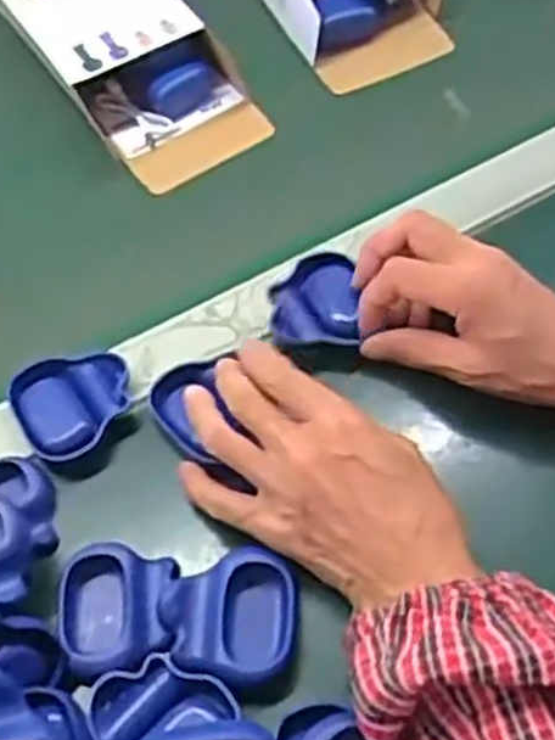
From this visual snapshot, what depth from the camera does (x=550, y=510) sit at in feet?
1.543

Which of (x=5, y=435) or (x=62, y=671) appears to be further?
(x=5, y=435)

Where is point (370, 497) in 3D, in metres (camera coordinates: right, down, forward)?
(0.041, 0.055, 0.422)

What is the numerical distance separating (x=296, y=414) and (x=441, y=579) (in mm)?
99

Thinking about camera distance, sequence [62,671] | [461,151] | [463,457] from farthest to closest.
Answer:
[461,151] → [463,457] → [62,671]

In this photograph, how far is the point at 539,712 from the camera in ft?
1.200

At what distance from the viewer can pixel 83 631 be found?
46.9 centimetres

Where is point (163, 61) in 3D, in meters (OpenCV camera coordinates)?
(-0.073, -0.198, 0.610)

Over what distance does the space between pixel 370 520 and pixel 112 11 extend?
38.8 cm

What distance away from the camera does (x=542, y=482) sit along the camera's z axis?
475 mm

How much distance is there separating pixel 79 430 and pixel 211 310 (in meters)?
0.098

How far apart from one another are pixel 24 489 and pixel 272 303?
16.1 centimetres

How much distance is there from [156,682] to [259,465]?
104 mm

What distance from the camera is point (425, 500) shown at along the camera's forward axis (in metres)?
0.418

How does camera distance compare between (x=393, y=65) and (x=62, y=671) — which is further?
(x=393, y=65)

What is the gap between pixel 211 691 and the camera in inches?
16.79

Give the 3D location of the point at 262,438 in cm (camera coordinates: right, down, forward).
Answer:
(-0.7, 3.2, 45.2)

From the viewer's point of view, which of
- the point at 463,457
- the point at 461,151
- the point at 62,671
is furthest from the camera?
the point at 461,151

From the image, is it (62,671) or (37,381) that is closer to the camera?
(62,671)

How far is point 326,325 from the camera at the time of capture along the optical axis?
0.524 metres

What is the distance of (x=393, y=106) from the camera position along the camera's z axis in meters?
0.644

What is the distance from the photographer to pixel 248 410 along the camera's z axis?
45.7 cm

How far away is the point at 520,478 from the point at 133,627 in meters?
0.199
